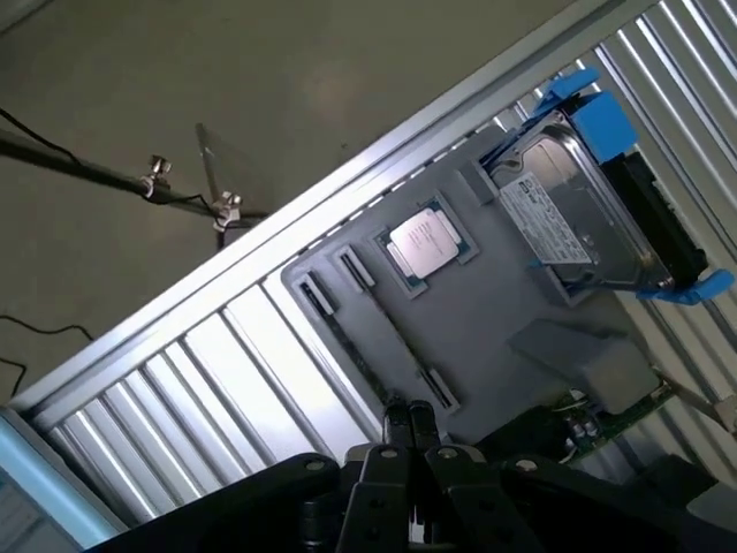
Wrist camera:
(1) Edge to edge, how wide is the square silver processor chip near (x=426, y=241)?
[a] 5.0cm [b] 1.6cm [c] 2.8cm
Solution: a
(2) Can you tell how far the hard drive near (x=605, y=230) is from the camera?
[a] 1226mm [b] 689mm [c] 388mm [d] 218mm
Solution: d
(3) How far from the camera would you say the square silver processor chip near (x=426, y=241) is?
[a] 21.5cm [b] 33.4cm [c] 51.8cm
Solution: b
